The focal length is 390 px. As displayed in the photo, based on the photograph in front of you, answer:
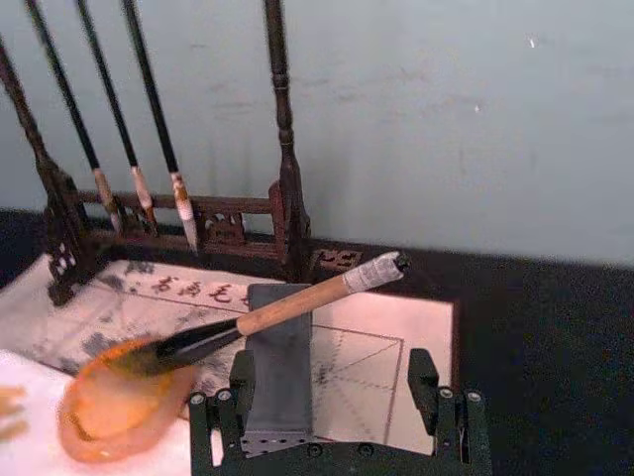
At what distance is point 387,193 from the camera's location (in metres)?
0.428

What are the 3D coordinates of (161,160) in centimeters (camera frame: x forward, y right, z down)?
(49.6, -19.5, -10.0)

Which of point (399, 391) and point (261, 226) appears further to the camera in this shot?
point (261, 226)

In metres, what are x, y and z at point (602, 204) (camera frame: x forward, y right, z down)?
(0.368, 0.274, -0.032)

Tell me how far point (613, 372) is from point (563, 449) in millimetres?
84

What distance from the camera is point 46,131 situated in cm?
53.0

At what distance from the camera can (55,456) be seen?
267 mm

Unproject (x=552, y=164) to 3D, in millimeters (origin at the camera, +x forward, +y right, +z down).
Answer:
(361, 222, -69)

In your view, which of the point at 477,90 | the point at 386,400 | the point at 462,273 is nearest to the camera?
the point at 386,400

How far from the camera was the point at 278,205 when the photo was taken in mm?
329

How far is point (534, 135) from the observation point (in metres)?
0.353

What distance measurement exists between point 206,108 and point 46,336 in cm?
28.5

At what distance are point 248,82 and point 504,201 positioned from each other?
29.2 centimetres

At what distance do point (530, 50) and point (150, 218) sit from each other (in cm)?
36.5

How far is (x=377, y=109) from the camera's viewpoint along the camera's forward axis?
0.382 meters

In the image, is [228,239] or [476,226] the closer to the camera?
[228,239]

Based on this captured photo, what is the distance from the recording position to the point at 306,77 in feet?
1.267

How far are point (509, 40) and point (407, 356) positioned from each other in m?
0.273

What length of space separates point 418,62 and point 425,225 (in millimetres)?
169

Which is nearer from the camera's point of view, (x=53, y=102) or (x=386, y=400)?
(x=386, y=400)

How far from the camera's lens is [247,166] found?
1.520 ft

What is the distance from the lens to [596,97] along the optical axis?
324 millimetres

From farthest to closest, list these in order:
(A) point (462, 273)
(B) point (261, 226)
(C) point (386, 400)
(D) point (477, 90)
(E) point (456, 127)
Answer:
(B) point (261, 226) → (A) point (462, 273) → (E) point (456, 127) → (D) point (477, 90) → (C) point (386, 400)
